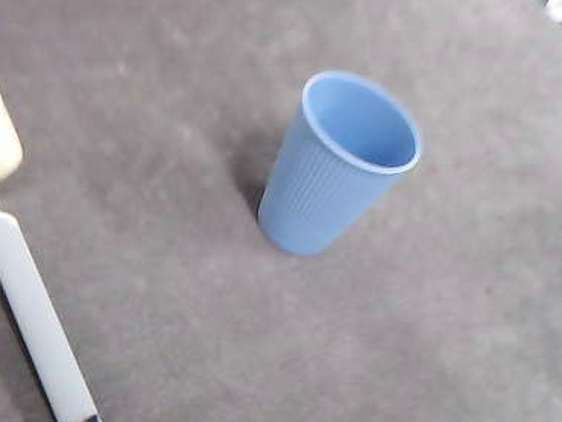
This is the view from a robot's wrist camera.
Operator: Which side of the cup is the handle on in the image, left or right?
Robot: left
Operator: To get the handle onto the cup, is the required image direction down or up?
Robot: up
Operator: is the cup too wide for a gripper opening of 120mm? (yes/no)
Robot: No
